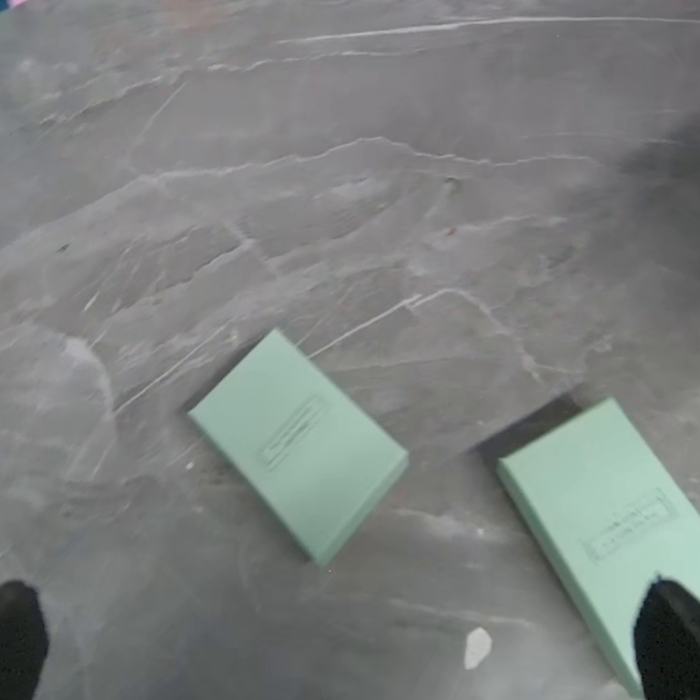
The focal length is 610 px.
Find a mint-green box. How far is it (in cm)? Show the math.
Pixel: (618, 528)
Edge pixels: (562, 582), (691, 504)
Size in pixels = sqrt((691 - 562)^2 + (582 - 504)^2) = 151 px
Physical size: about 5.2 cm
Distance = focal length * physical size / size in pixels = 610 * 5.2 / 151 = 21.0 cm
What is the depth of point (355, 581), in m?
0.241
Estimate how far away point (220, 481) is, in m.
0.269
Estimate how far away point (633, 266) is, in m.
0.295
